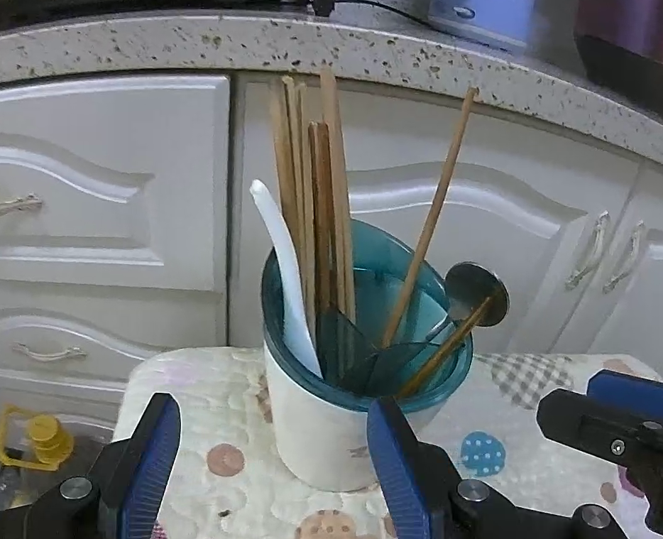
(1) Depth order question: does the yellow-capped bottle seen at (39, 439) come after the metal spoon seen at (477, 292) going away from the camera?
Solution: yes
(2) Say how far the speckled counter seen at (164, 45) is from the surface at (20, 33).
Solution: About 124 millimeters apart.
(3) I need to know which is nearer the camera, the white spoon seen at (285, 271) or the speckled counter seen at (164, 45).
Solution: the white spoon
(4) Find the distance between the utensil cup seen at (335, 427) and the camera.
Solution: The depth is 207 millimeters.
